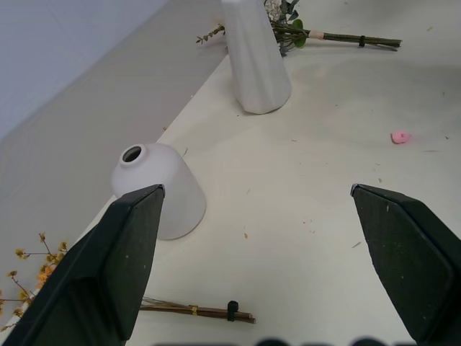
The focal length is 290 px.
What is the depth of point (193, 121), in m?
0.427
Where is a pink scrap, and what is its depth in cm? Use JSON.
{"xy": [399, 137], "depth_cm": 29.9}
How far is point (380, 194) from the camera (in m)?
0.086
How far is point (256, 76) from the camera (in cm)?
34.9
